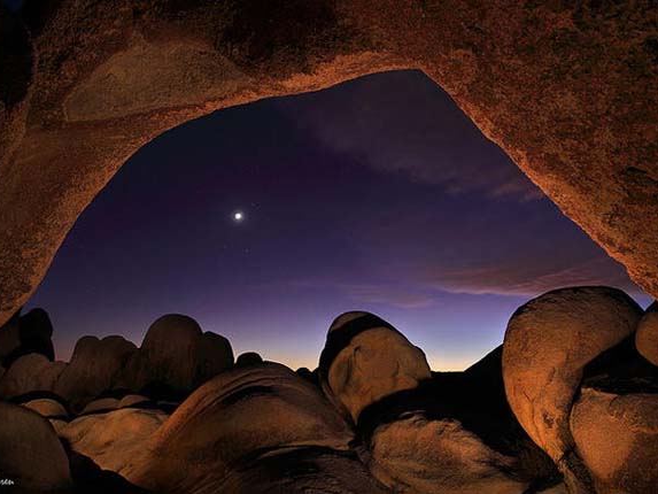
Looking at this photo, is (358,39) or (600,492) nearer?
(358,39)

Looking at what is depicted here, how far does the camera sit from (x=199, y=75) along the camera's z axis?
281cm

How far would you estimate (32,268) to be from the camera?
3476mm

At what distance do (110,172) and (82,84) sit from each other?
1021mm

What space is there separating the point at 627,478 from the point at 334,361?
13.3 feet

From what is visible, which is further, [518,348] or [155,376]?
[155,376]

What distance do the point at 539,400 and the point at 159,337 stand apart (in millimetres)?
10872

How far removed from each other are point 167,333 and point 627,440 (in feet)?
37.5

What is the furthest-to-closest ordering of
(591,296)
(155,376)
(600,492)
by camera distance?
(155,376) → (591,296) → (600,492)

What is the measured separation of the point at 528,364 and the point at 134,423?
5.79 m

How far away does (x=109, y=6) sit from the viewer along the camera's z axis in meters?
2.30

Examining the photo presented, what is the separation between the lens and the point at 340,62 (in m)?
2.53

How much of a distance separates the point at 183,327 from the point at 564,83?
11.9 m

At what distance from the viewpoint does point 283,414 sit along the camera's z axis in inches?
189

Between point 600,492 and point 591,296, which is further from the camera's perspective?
point 591,296

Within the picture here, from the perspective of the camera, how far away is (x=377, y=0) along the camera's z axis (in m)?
2.16

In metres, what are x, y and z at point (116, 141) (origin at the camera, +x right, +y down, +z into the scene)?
(-1.80, -0.89, 3.23)

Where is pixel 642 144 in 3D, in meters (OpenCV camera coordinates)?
(1.53, -0.50, 1.94)

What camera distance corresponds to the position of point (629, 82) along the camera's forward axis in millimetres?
1819

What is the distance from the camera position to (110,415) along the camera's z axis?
6361 millimetres

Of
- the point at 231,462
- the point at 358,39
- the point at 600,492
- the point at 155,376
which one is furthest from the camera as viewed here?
the point at 155,376

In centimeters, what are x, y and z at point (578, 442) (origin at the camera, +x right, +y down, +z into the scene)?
(186, 147, 296)

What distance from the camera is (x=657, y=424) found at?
2544mm
